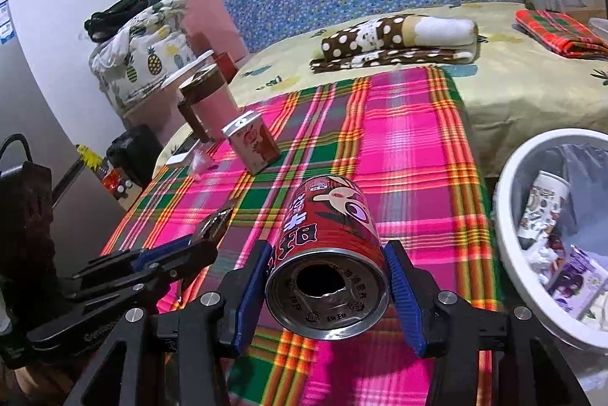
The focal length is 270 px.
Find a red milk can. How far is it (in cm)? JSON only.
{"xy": [329, 253], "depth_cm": 9.4}
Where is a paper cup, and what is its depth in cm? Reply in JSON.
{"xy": [544, 209], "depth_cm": 21.9}
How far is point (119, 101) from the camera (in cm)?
102.0
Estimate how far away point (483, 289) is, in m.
0.153
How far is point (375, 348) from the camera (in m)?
0.152
